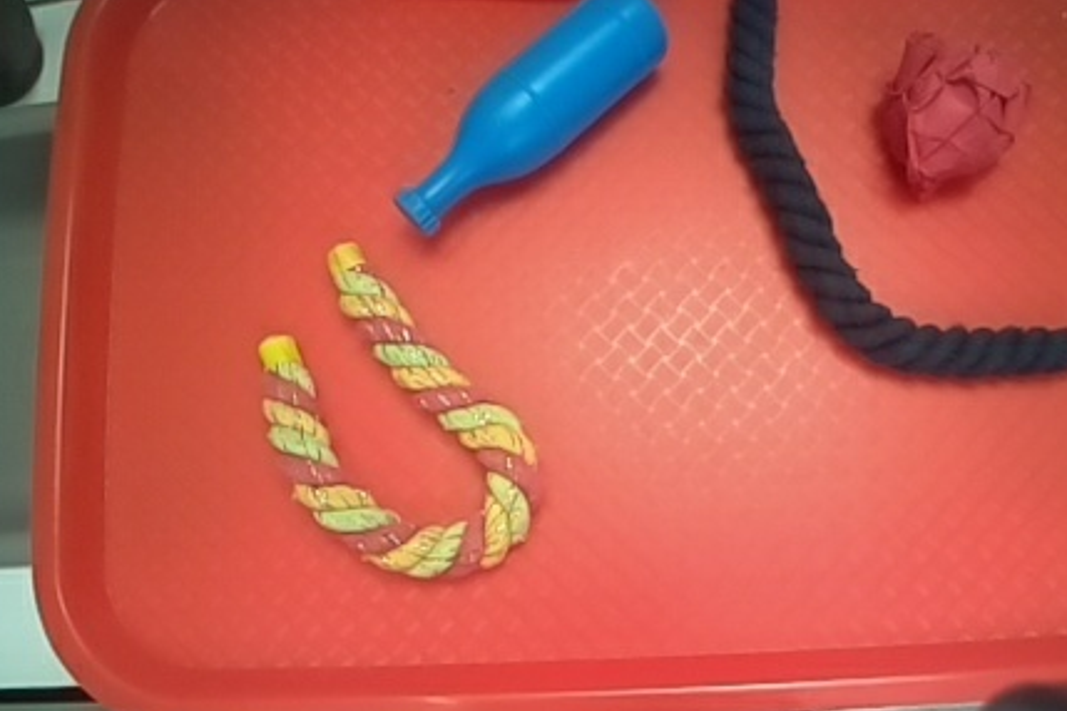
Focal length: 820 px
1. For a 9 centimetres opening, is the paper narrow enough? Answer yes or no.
Yes
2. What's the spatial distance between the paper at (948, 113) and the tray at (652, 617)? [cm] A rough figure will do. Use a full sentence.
The estimated distance from the tray to the paper is 21 centimetres.
